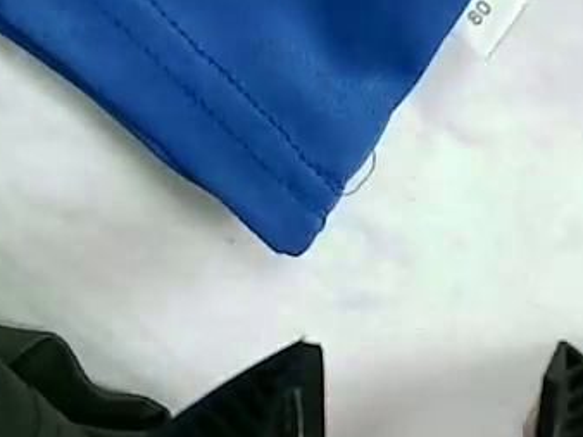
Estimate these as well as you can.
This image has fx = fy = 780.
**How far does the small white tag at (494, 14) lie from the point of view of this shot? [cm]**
About 16.9 cm.

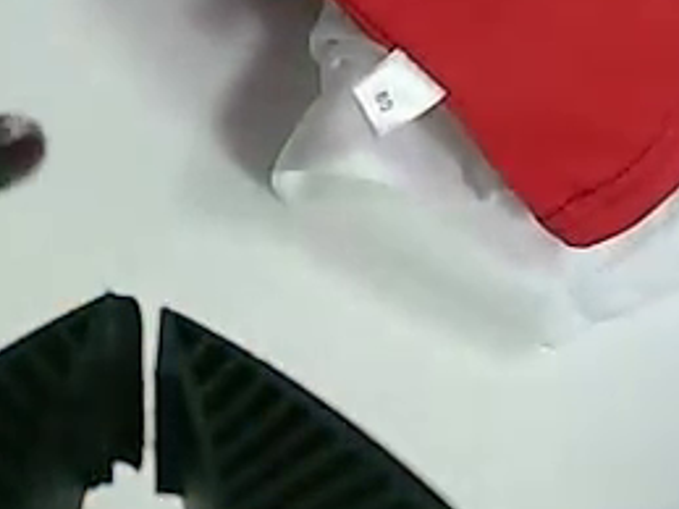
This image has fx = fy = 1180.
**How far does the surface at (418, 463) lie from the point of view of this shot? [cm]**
About 32.1 cm.

